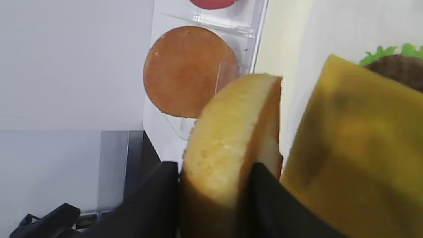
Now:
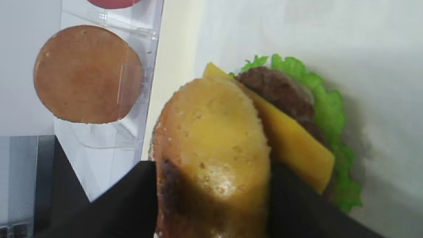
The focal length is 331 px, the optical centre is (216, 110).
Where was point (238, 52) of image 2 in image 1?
[352, 44]
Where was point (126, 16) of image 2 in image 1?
[219, 16]
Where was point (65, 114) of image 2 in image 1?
[168, 109]
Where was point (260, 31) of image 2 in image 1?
[380, 22]
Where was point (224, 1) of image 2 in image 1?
out of view
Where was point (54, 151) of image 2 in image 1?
[142, 145]
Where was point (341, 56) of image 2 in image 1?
out of view
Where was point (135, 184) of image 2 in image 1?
on the gripper
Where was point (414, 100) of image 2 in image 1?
out of view
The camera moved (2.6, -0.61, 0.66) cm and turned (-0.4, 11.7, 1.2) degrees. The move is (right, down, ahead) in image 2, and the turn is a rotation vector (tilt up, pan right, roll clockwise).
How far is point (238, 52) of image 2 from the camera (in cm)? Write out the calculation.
In image 1: (352, 44)
Lens distortion: small
Corrected for the turn = (352, 44) rotated by (0.4, -11.7, -1.2) degrees = (277, 44)
Shift in x = 277 − 238 = 39 px
Pixels from centre = 277 − 216 = 61 px
Depth = (focal length × move right − pixels from centre × move ahead) / shift = (331 × 2.6 − 61 × 0.66) / 39 = (860.6 − 40.26) / 39 = 820.34 / 39 = 21.0 cm
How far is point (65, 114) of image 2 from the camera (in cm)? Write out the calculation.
In image 1: (168, 109)
Lens distortion: small
Corrected for the turn = (168, 109) rotated by (0.4, -11.7, -1.2) degrees = (96, 108)
Shift in x = 96 − 65 = 31 px
Pixels from centre = 96 − 216 = -120 px
Depth = (focal length × move right − pixels from centre × move ahead) / shift = (331 × 2.6 − (-120) × 0.66) / 31 = (860.6 − (-79.2)) / 31 = 939.8 / 31 = 30.3 cm
